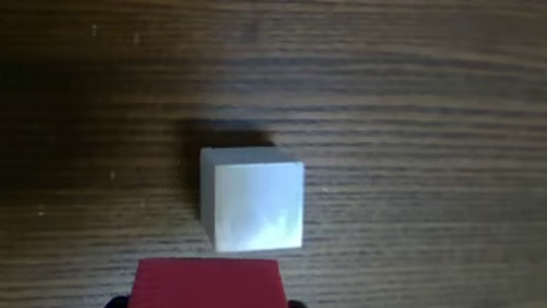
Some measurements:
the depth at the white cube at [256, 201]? Roughly 15.7 centimeters.
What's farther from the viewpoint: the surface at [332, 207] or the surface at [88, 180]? That's the surface at [332, 207].
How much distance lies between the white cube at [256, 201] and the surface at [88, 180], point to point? About 5.4 centimeters, straight-line.
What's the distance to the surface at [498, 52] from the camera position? It's roughly 19.8 centimeters from the lens.
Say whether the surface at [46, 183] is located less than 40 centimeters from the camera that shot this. Yes
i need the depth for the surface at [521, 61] 20.1 centimeters or so.
